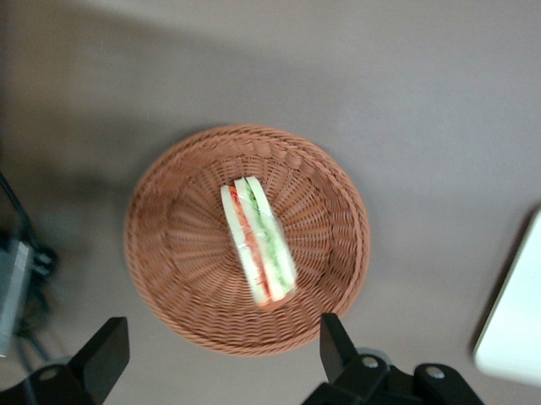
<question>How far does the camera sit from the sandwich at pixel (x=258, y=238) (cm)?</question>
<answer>I'd estimate 35.4 cm.</answer>
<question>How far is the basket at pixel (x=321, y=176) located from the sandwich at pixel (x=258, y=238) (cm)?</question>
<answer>That's roughly 10.5 cm.</answer>
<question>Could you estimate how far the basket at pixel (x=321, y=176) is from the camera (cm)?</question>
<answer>I'd estimate 38.3 cm.</answer>
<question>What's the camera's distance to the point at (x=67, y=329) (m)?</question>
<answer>Around 0.486 m.</answer>
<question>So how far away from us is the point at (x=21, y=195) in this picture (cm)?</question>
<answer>The point at (x=21, y=195) sits about 43.6 cm away.</answer>
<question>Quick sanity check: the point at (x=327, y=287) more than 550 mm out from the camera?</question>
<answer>nope</answer>
